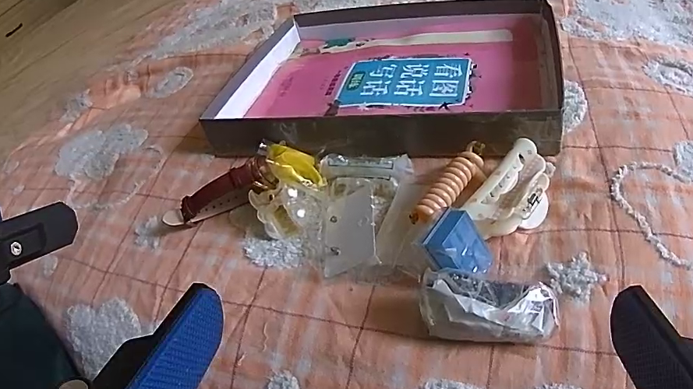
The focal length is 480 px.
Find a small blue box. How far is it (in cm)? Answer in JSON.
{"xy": [454, 245], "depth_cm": 26.6}
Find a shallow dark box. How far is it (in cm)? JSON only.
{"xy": [436, 133], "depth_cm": 34.9}
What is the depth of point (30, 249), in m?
0.137
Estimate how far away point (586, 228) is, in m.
0.289
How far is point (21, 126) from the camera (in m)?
0.571
